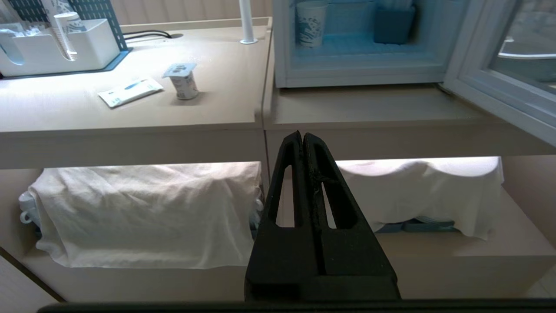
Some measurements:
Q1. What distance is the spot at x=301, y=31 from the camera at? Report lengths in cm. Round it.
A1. 66 centimetres

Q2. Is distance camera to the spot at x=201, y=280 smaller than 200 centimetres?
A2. yes

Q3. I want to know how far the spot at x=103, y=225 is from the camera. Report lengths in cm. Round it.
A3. 89 centimetres

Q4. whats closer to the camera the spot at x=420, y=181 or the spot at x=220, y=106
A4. the spot at x=220, y=106

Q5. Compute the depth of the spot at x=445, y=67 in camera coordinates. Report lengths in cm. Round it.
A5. 58 centimetres

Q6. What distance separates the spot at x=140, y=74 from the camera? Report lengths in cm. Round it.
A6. 75 centimetres

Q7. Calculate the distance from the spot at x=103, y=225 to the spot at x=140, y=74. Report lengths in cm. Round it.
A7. 50 centimetres

